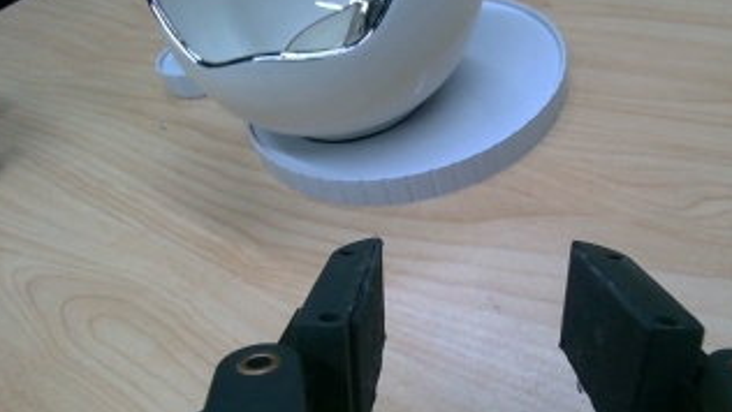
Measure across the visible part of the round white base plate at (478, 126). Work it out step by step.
True span ~ 15.0 cm
Edges: (300, 190), (564, 46)
Apparent span = sqrt((564 - 300)**2 + (190 - 46)**2) = 301 px
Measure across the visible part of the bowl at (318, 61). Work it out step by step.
True span ~ 10.9 cm
Edges: (179, 63), (457, 63)
Apparent span = 457 - 179 = 278 px
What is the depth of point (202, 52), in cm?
21.7
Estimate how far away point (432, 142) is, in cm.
22.1
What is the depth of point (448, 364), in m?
0.170
